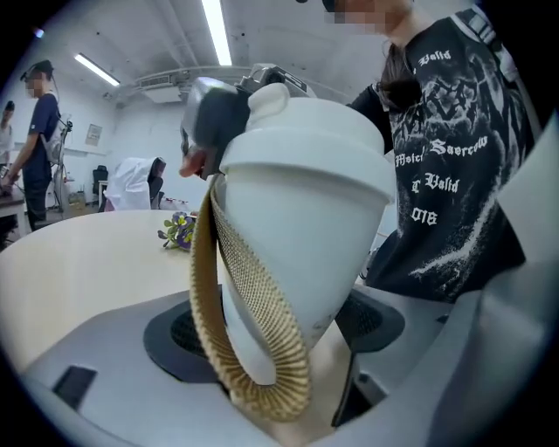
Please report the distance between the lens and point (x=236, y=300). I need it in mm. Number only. 79
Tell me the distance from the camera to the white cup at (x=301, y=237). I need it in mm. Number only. 58
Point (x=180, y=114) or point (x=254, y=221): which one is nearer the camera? point (x=254, y=221)
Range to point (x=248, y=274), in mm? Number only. 64
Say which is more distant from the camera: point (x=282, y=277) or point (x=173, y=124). point (x=173, y=124)
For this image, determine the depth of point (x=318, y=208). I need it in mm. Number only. 45
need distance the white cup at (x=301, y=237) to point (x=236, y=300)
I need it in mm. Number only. 64
